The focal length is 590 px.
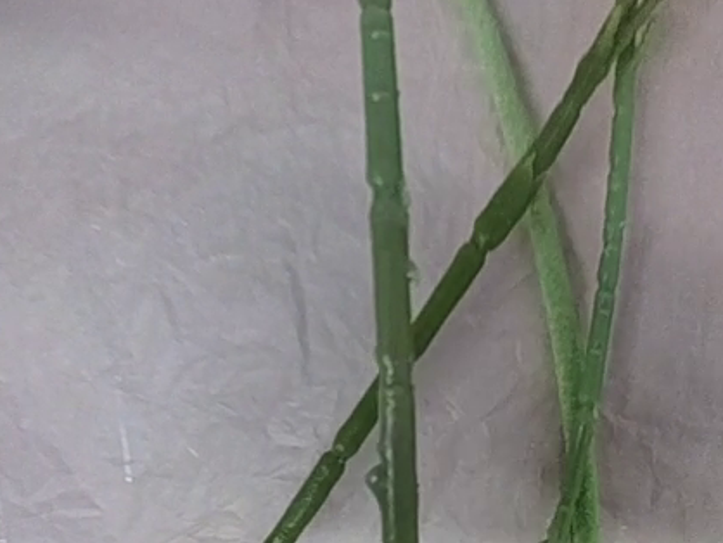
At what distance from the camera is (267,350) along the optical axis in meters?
0.148

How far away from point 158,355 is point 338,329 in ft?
0.174

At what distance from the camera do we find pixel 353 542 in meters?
0.138

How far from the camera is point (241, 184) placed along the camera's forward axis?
15.4cm

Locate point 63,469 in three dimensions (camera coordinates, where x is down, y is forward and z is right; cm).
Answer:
(6.1, 16.2, -9.5)

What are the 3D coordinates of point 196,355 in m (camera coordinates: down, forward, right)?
(0.022, 0.153, -0.045)

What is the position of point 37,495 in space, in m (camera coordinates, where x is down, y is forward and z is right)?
(0.071, 0.164, -0.108)

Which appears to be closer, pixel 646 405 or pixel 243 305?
pixel 646 405

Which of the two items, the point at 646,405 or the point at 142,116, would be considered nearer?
the point at 646,405

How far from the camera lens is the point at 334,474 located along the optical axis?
14.1 cm

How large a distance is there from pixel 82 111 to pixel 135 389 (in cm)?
9.0

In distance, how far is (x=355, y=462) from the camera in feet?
0.459

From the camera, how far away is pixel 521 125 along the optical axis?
13.8 centimetres

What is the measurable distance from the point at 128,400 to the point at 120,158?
0.234 feet

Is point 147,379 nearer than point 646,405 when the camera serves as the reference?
No

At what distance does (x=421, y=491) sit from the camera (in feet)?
0.446

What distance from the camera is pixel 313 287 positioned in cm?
14.7

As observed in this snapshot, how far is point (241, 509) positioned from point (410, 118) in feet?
0.364

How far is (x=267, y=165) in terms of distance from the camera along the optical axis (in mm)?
153

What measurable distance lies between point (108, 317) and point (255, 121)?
7.0 cm

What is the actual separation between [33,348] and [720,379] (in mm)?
197
